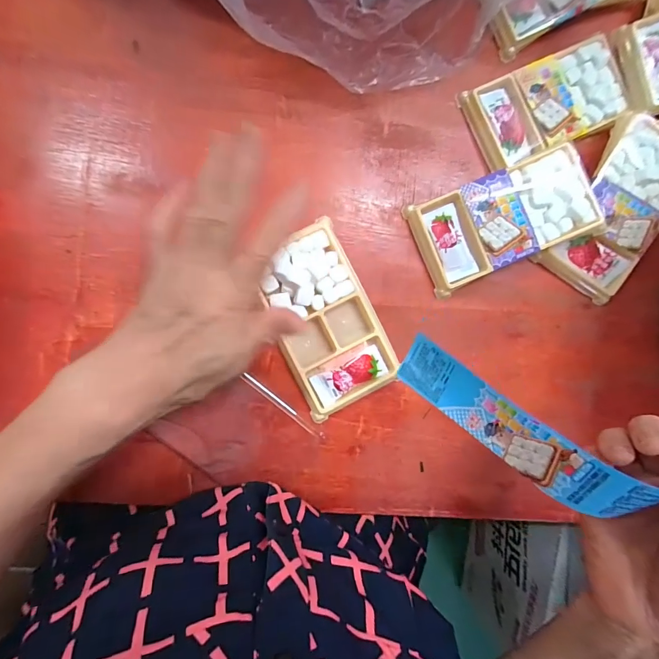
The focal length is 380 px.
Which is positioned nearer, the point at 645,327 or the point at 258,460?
the point at 258,460

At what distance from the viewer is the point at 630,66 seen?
1.035ft

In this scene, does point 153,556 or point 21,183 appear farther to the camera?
point 21,183

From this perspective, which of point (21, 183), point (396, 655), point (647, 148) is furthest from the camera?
point (647, 148)

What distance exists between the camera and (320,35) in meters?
0.267

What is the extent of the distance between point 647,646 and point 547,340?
0.654 feet

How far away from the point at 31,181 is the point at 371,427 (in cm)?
30.8

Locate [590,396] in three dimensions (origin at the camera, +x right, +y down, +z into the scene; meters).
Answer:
(0.229, 0.059, 0.333)

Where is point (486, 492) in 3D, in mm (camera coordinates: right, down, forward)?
(127, 131, 306)

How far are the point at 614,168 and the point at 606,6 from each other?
0.137 meters

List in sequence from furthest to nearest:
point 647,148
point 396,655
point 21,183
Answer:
point 647,148
point 21,183
point 396,655

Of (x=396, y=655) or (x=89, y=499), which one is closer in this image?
(x=396, y=655)

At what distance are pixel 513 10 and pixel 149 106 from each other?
0.297 meters

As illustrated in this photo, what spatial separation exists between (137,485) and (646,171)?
468 mm

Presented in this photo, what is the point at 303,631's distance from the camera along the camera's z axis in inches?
7.17

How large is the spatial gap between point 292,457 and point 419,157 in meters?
0.261

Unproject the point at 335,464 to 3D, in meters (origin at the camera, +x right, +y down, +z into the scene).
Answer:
(0.004, 0.105, 0.297)

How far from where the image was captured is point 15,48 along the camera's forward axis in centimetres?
27.0

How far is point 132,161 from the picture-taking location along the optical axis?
10.86 inches

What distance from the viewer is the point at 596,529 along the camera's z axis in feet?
0.742

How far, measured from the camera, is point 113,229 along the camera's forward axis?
0.277 meters

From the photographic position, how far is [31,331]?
27.1cm

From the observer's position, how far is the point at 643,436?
196 mm
